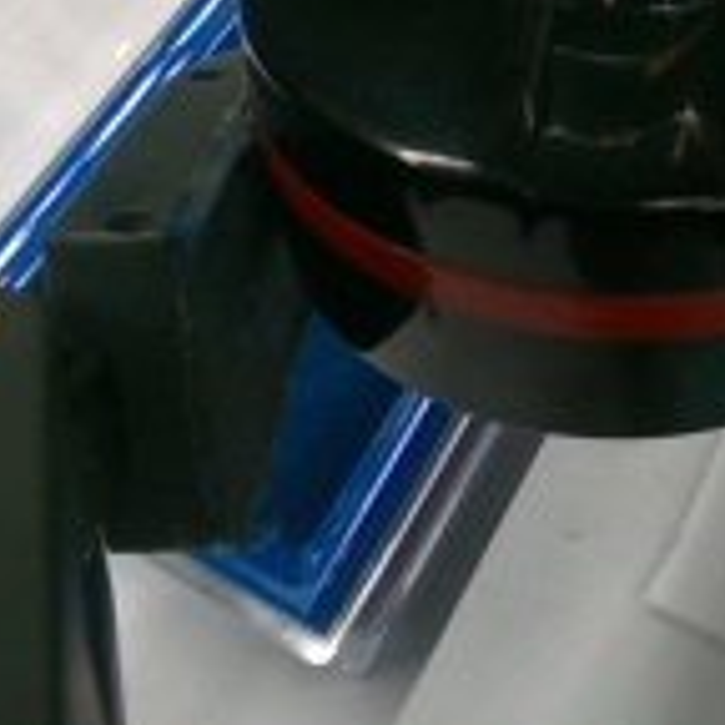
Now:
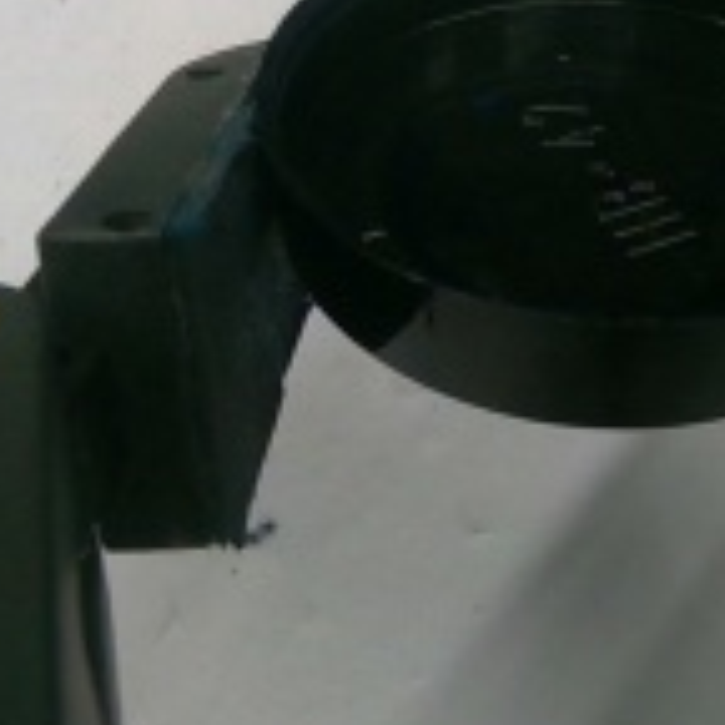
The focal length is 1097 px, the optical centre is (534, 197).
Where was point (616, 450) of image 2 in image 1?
out of view
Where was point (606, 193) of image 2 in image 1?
moved
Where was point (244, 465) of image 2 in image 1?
on the gripper
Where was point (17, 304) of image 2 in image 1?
on the gripper
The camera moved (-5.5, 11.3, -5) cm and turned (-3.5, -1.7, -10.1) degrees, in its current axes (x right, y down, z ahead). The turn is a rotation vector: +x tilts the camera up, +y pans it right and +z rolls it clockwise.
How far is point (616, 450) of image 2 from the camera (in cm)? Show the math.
Same point in image 1: out of view, so can't triangulate
Depth ≈ 14.0 cm
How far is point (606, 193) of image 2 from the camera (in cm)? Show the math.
Same point in image 1: it moved, so can't triangulate
Depth ≈ 10.1 cm
